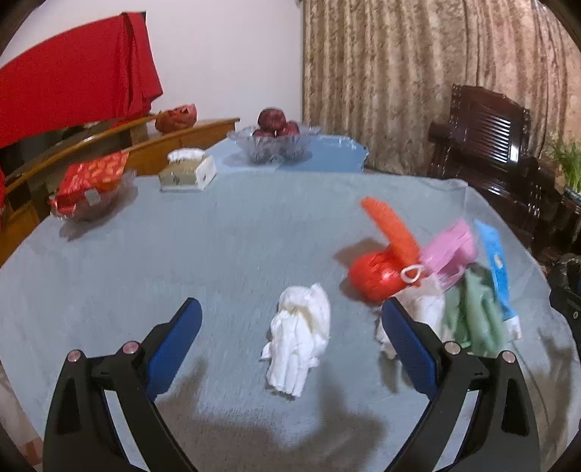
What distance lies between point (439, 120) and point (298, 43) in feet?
5.413

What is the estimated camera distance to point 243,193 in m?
0.435

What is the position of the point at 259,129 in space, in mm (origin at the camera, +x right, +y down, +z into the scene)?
(-90, -306, 615)

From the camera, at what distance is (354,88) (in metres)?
1.850

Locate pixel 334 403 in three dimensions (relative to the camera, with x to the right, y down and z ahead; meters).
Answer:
(0.032, 0.123, 0.135)

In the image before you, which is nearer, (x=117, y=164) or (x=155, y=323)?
(x=155, y=323)

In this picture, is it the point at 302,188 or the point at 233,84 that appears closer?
the point at 302,188

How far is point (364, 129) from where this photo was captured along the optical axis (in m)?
2.007

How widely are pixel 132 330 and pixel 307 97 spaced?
2618 millimetres

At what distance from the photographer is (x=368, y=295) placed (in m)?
0.201

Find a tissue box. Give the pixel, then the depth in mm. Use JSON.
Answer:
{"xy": [189, 169], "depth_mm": 448}

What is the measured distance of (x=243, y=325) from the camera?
0.651 ft

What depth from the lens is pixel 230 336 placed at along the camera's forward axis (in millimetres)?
188

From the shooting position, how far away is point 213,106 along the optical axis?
151.6 cm

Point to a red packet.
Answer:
(91, 187)

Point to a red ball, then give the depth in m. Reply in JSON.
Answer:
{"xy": [369, 280], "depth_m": 0.197}

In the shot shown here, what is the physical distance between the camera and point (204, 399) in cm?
13.6

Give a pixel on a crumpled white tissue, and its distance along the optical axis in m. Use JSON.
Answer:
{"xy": [300, 340], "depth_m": 0.153}

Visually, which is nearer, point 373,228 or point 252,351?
point 252,351

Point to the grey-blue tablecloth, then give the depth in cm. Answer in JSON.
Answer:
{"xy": [230, 255], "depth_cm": 28.5}

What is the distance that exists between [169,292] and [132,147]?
3.390ft

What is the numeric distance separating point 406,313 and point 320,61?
102.77 inches
